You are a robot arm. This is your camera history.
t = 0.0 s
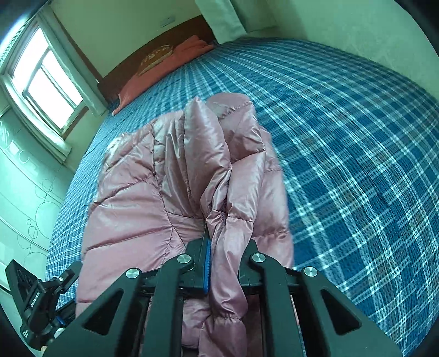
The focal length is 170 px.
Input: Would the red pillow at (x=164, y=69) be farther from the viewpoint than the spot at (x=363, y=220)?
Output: yes
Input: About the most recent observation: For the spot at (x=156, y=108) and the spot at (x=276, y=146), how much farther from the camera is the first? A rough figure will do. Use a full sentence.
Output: The distance from the camera to the spot at (x=156, y=108) exceeds that to the spot at (x=276, y=146) by 38 cm.
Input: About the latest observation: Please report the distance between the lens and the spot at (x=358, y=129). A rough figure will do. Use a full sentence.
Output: The estimated depth of the spot at (x=358, y=129) from the camera is 17 cm.
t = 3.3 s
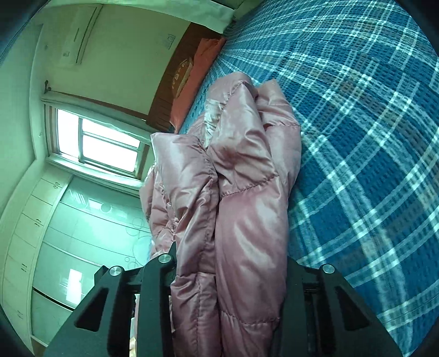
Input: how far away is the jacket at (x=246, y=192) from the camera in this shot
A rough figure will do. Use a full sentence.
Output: The z-distance from the camera to the jacket at (x=246, y=192) is 8 cm.
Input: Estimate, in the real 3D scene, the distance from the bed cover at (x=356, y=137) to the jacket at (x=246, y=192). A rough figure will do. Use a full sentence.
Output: The jacket at (x=246, y=192) lies at a distance from the bed cover at (x=356, y=137) of about 8 cm.
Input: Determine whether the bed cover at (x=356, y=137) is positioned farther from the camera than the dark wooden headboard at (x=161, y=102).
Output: no
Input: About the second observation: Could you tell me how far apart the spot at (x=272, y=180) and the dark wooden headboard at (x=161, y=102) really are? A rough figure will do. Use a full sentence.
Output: The direct distance between the spot at (x=272, y=180) and the dark wooden headboard at (x=161, y=102) works out to 212 cm.
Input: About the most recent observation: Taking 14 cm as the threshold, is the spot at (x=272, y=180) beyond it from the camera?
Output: no
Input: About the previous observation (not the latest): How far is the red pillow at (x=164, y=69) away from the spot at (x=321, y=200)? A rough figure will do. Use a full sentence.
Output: The vector from the red pillow at (x=164, y=69) to the spot at (x=321, y=200) has a length of 148 cm.
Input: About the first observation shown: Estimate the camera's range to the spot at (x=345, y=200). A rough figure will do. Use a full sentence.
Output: The distance from the camera to the spot at (x=345, y=200) is 14 cm.
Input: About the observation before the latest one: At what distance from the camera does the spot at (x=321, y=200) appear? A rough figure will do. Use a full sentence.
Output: The camera depth at the spot at (x=321, y=200) is 16 cm.
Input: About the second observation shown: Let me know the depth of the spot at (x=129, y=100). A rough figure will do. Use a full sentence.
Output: The estimated depth of the spot at (x=129, y=100) from the camera is 181 cm.
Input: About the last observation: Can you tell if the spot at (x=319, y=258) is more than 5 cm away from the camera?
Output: yes
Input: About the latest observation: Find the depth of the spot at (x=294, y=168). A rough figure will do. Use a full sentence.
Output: Along the camera's viewing axis, the spot at (x=294, y=168) is 10 cm out.
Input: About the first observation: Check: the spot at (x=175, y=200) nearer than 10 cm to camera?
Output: no
